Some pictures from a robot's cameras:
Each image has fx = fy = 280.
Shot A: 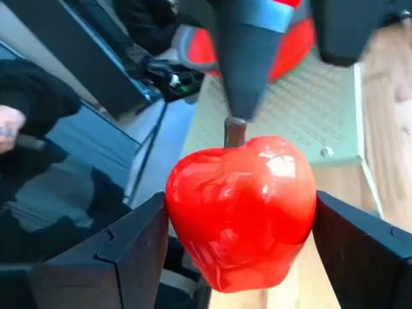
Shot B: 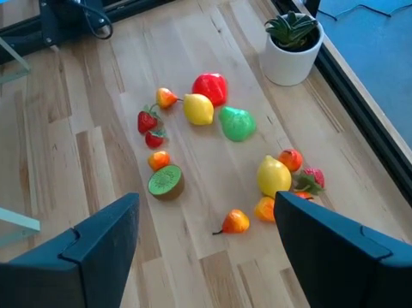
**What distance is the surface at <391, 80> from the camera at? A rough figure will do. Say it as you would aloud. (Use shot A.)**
Forty-two centimetres

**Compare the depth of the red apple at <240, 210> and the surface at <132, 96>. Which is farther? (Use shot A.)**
The surface at <132, 96>

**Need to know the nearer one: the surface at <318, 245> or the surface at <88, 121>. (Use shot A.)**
The surface at <318, 245>

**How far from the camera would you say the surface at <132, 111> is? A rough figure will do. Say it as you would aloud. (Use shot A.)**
Three hundred twenty-one centimetres

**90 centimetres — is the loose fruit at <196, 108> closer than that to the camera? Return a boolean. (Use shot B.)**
True

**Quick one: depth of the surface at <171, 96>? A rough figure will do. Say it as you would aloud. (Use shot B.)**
Forty-three centimetres

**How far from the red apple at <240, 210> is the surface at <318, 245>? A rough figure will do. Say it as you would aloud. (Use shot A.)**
Three centimetres

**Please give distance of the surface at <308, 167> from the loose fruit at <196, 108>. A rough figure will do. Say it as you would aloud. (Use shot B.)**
Eighteen centimetres

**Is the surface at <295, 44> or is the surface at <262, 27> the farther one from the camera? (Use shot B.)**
The surface at <262, 27>

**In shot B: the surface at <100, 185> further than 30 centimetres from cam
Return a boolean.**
True

